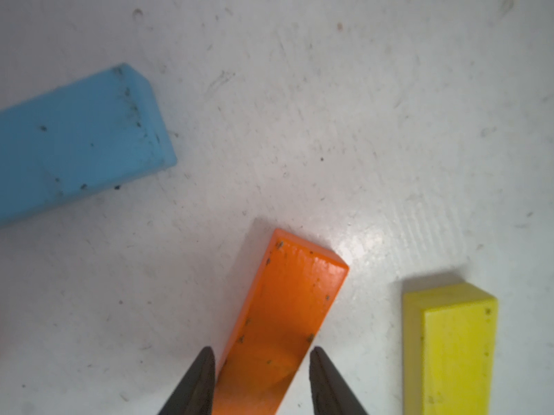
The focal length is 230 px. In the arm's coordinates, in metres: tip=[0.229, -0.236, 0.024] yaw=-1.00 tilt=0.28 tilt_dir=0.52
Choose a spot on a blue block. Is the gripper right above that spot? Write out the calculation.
Blue block: pixel (35, 151)
Going straight down, the gripper lands at: (252, 353)
Gap right in the image ~ -0.069 m
Gap up in the image ~ 0.074 m
Image right, in the arm's axes = (cos(yaw), sin(yaw)) = (cos(-1.00), sin(-1.00)) = (0.540, -0.841)
Image up, in the arm's axes = (-sin(yaw), cos(yaw)) = (0.841, 0.540)
Move = gap right * image right + gap up * image up = -0.069 * (0.540, -0.841) + 0.074 * (0.841, 0.540) = (0.025, 0.098) m
New position = tip + move = (0.229, -0.236) + (0.025, 0.098) = (0.254, -0.138) m
Length of the move = sqrt(0.025**2 + 0.098**2) = 0.101 m
Lined up (within 0.02 m)? 0.101 >= 0.02, so no
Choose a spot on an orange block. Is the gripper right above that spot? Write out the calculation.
Orange block: pixel (290, 305)
Going straight down, the gripper lands at: (252, 353)
Gap right in the image ~ 0.014 m
Gap up in the image ~ 0.022 m
Image right, in the arm's axes = (cos(yaw), sin(yaw)) = (cos(-1.00), sin(-1.00)) = (0.540, -0.841)
Image up, in the arm's axes = (-sin(yaw), cos(yaw)) = (0.841, 0.540)
Move = gap right * image right + gap up * image up = 0.014 * (0.540, -0.841) + 0.022 * (0.841, 0.540) = (0.026, 0.000) m
New position = tip + move = (0.229, -0.236) + (0.026, 0.000) = (0.255, -0.236) m
Length of the move = sqrt(0.026**2 + 0.000**2) = 0.026 m
Lined up (within 0.02 m)? 0.026 >= 0.02, so no
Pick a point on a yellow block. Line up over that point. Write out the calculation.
Yellow block: pixel (452, 351)
Going straight down, the gripper lands at: (252, 353)
Gap right in the image ~ 0.079 m
Gap up in the image ~ 0.003 m
Image right, in the arm's axes = (cos(yaw), sin(yaw)) = (cos(-1.00), sin(-1.00)) = (0.540, -0.841)
Image up, in the arm's axes = (-sin(yaw), cos(yaw)) = (0.841, 0.540)
Move = gap right * image right + gap up * image up = 0.079 * (0.540, -0.841) + 0.003 * (0.841, 0.540) = (0.045, -0.065) m
New position = tip + move = (0.229, -0.236) + (0.045, -0.065) = (0.274, -0.301) m
Length of the move = sqrt(0.045**2 + (-0.065)**2) = 0.079 m
Already lined up (within 0.02 m)? 0.079 >= 0.02, so no
